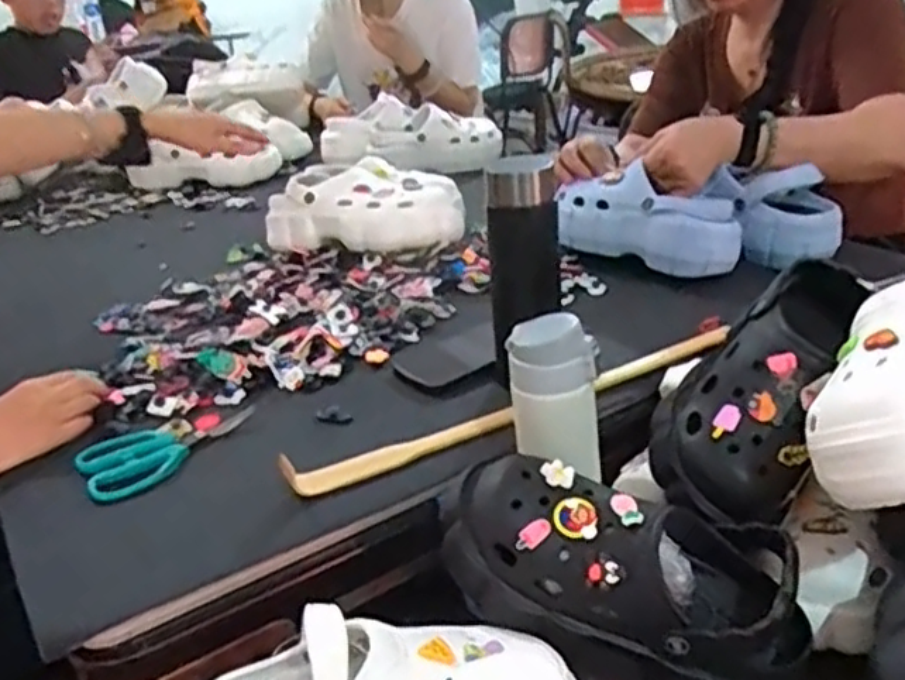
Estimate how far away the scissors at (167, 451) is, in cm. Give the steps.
Edges: (75, 469), (254, 408)
Real size across the line of sight ≈ 16.4 cm
Apparent size = sqrt((254 - 75)^2 + (469 - 408)^2) = 189 px
Focal length ≈ 860 px
Distance from the camera = focal length * real size / apparent size = 860 * 16.4 / 189 = 74.6 cm
